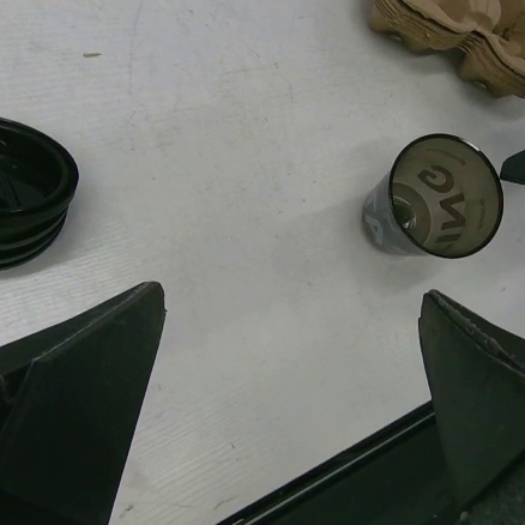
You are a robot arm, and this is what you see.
TCP to the black lid along tool axis	0.119 meters
the black lid lateral position vs fingertips	0.177 meters left
